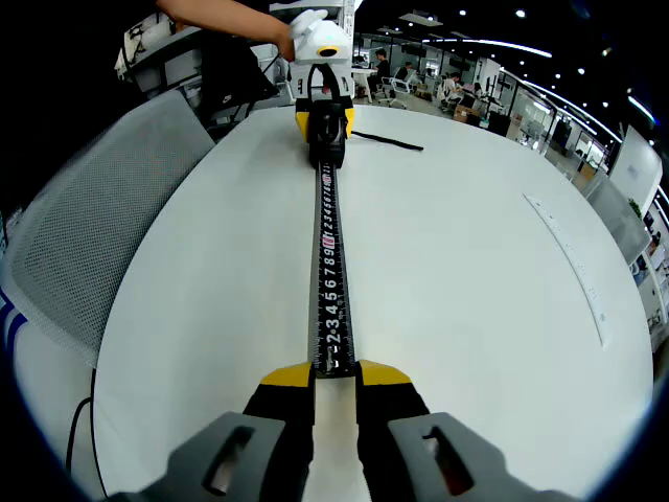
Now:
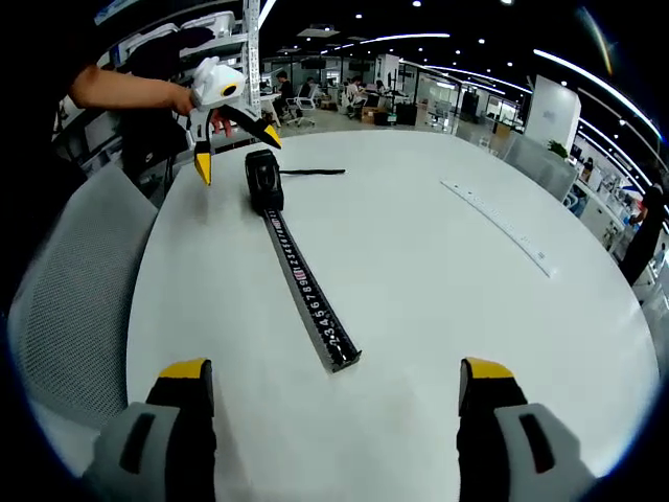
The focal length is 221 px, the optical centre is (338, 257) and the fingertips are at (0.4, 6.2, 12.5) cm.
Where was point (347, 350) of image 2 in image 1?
[343, 355]
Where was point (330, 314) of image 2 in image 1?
[344, 301]
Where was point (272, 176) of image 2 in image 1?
[335, 128]
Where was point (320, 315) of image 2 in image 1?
[331, 298]
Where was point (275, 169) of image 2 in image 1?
[340, 122]
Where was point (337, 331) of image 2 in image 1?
[342, 326]
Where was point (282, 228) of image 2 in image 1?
[331, 186]
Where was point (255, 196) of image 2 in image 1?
[313, 145]
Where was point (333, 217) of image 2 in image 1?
[395, 190]
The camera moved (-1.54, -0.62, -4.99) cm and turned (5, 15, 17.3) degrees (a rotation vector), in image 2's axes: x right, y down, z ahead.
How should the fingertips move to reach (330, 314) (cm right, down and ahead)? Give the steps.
Match in image 1: (344, 301)
Lens distortion: small
Without the rotation = (344, 301) rotated by (-5, -15, -17.3) degrees = (302, 327)
Parallax in x = 302 - 330 = -28 px
Pixels from centre = 302 - 338 = -36 px
Depth = (focal length * move right - pixels from centre * move ahead) / parallax = (221 * (-1.54) - (-36) * (-4.99)) / (-28) = (-340.34 - 179.64) / (-28) = -519.98 / (-28) = 18.6 cm
Right of the camera = (x - centre x) * depth / focal length = (330 - 338) * 18.6 / 221 = -0.7 cm
Down from the camera = (y - centre y) * depth / focal length = (314 - 257) * 18.6 / 221 = 4.8 cm
From the fingertips = (right, down, depth) - fingertips = (-0.7, 4.8, 18.6) - (0.4, 6.2, 12.5) = (-1.1, -1.4, 6.1) cm
Between the fingers? no
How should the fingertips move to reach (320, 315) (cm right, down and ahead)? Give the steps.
Match in image 1: (331, 298)
Lens distortion: small
Without the rotation = (331, 298) rotated by (-5, -15, -17.3) degrees = (288, 329)
Parallax in x = 288 - 320 = -32 px
Pixels from centre = 288 - 338 = -50 px
Depth = (focal length * move right - pixels from centre * move ahead) / parallax = (221 * (-1.54) - (-50) * (-4.99)) / (-32) = (-340.34 - 249.5) / (-32) = -589.84 / (-32) = 18.4 cm
Right of the camera = (x - centre x) * depth / focal length = (320 - 338) * 18.4 / 221 = -1.5 cm
Down from the camera = (y - centre y) * depth / focal length = (315 - 257) * 18.4 / 221 = 4.8 cm
From the fingertips = (right, down, depth) - fingertips = (-1.5, 4.8, 18.4) - (0.4, 6.2, 12.5) = (-1.9, -1.4, 5.9) cm
Between the fingers? no
